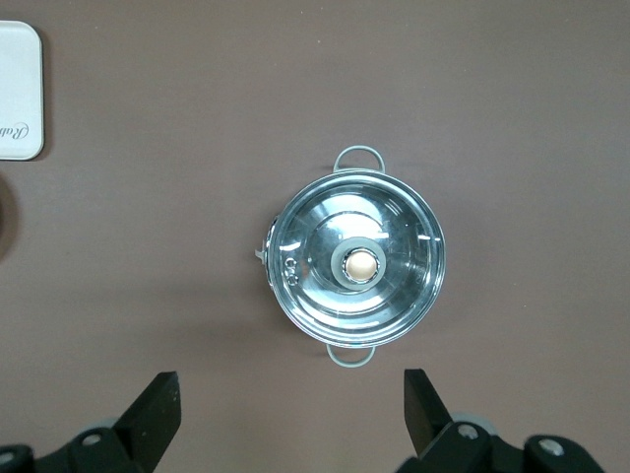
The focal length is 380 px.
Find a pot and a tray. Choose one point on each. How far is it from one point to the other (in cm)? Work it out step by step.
Pot: pixel (360, 265), depth ≈ 47.4 cm
Tray: pixel (17, 90), depth ≈ 62.1 cm
Gap across the image ≈ 61.3 cm
Depth gap = 62.1 − 47.4 = 14.7 cm
Distance = √(gap across the image² + depth gap²) = √(61.3² + 14.7²) = 63.0 cm
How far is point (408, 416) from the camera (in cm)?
14.3
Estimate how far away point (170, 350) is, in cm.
65.3
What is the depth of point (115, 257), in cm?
64.4
